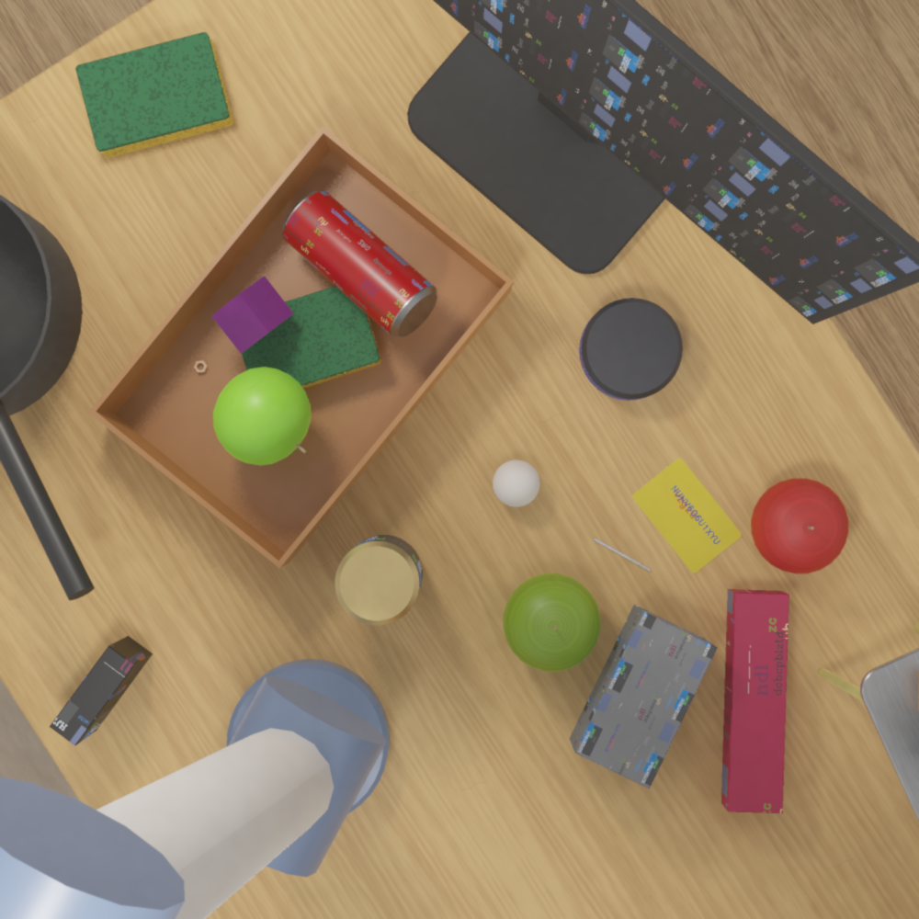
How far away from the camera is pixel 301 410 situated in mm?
1255

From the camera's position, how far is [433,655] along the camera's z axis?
135.0 cm

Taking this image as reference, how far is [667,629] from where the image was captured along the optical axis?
128.0cm

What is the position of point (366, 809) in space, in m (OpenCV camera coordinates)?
(-0.080, 0.300, 1.349)

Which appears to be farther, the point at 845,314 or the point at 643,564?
the point at 845,314

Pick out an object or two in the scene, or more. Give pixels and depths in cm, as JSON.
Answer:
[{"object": "can", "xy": [379, 580], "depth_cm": 122.8}]

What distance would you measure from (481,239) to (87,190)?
0.340 meters

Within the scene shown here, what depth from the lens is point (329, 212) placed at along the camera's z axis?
4.183ft

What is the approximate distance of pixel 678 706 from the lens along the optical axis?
1.280 meters

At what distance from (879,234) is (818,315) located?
0.923ft

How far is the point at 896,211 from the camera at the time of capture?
196.2 cm

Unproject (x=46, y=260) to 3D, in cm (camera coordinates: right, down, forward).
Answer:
(-32.5, -15.6, 123.8)

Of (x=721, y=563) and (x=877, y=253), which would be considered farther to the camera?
(x=721, y=563)

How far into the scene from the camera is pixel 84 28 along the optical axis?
6.438 ft

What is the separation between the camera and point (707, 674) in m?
1.350

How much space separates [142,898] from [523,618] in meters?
0.685

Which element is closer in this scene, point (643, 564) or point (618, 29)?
point (618, 29)

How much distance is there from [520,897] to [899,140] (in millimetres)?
1104
